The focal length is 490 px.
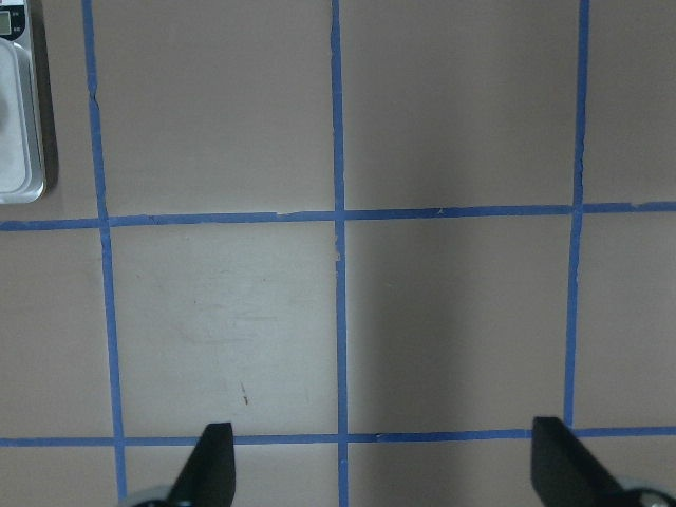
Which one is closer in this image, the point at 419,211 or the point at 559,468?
the point at 559,468

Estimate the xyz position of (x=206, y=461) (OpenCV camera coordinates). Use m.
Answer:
(-0.034, 0.052, 0.123)

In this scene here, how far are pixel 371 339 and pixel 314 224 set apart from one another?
134 mm

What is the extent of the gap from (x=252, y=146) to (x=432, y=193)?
18.6cm

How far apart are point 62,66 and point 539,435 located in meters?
0.53

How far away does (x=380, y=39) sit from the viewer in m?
0.48

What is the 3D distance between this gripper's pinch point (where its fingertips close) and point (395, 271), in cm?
34.7

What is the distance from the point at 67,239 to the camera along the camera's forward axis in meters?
0.50

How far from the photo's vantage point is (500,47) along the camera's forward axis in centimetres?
47.5

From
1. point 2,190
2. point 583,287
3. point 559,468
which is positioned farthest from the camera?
point 583,287

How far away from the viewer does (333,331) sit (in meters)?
0.51

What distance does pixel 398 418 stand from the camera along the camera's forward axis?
521mm

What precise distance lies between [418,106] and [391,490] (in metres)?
0.41

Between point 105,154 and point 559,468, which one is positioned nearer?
point 559,468

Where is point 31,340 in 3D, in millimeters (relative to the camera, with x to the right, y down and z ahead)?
(-325, 89, 512)

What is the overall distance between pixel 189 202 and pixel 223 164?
52mm

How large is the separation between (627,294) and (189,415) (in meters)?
0.47

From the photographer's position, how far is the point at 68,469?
0.53 meters

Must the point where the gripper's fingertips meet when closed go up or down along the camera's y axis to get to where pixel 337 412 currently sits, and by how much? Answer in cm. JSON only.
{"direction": "down", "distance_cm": 10.9}

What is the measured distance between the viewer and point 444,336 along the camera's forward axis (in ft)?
1.67

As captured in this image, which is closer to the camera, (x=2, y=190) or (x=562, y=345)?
(x=2, y=190)

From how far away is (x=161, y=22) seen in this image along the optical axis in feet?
1.56

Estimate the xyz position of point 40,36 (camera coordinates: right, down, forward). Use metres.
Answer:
(-0.291, -0.213, 0.473)

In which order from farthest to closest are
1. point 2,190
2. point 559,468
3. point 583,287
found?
point 583,287 → point 2,190 → point 559,468

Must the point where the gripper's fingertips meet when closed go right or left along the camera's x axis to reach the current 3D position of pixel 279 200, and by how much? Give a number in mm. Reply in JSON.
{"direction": "left", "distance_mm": 75}

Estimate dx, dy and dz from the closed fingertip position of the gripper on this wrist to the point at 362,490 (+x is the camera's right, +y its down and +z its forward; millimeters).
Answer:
(11, 198, 371)

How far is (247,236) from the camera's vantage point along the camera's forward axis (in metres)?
0.50
